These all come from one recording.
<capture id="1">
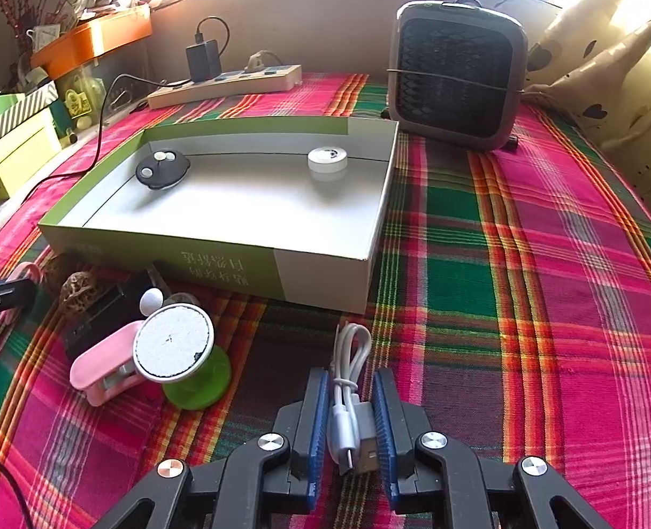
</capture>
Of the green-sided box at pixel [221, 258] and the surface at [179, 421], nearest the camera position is the surface at [179, 421].
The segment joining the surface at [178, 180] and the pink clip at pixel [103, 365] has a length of 17.5 cm.
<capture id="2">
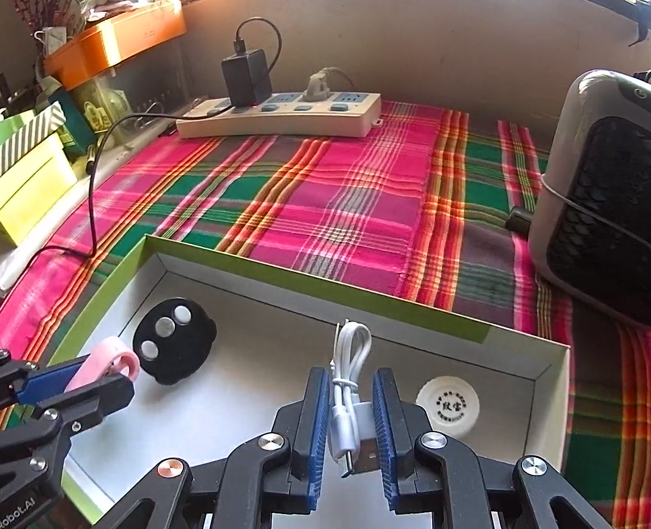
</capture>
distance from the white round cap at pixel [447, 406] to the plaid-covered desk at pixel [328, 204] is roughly 16.6 cm
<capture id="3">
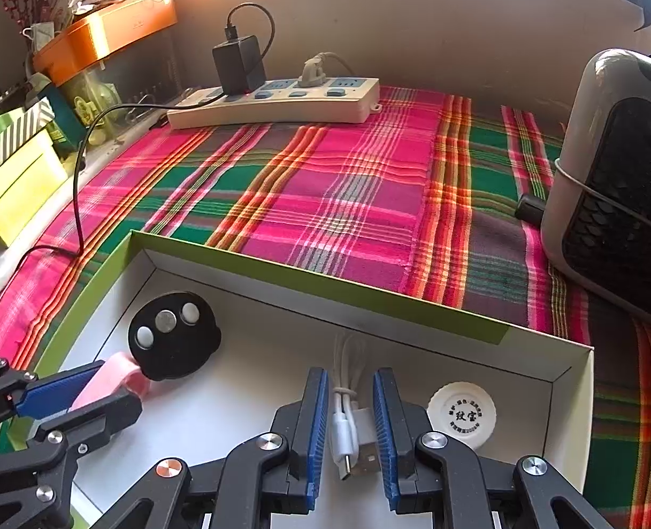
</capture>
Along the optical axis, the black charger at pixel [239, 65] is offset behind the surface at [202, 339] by 16.0 cm.
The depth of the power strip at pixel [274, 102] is 30.5 cm.
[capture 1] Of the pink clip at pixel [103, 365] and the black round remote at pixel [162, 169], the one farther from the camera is the black round remote.
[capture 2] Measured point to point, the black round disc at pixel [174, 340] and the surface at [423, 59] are 42.4 cm apart.
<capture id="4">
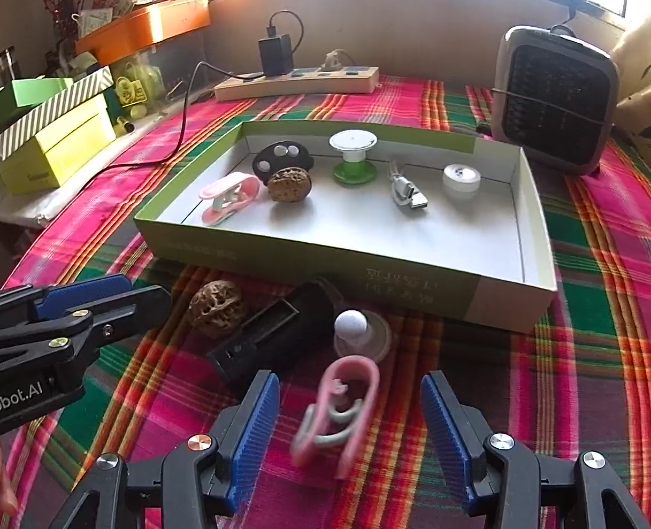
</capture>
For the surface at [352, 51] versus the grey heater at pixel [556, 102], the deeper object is the surface at [352, 51].
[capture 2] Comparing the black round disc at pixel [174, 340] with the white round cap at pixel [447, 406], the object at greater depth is the black round disc.
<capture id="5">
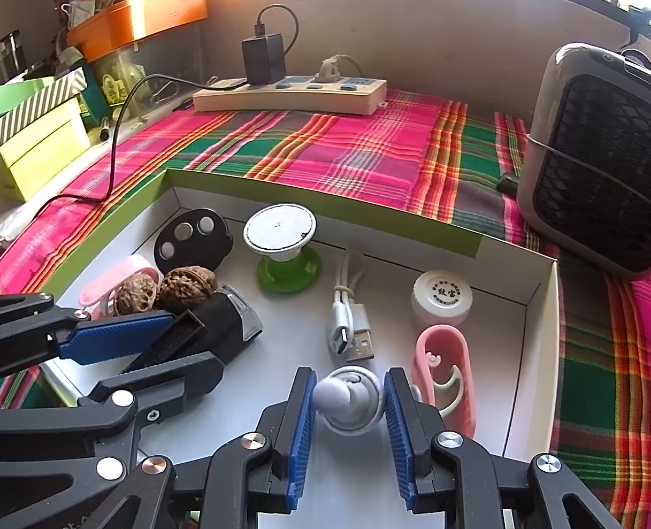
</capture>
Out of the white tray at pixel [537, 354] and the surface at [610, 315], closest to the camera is the white tray at pixel [537, 354].
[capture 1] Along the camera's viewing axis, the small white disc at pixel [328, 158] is 21.3 cm out.
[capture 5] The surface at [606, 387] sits 11.1 cm from the camera.
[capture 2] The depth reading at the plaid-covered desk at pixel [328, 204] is 23.9 cm.
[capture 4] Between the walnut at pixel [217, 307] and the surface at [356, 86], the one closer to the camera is the walnut at pixel [217, 307].
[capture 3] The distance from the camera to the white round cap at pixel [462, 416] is 10.1 cm.
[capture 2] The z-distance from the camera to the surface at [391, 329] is 14.8 cm.
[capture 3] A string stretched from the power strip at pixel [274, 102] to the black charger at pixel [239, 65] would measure 7.0 cm.
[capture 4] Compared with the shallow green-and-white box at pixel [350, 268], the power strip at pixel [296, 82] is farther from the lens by 27.8 cm.
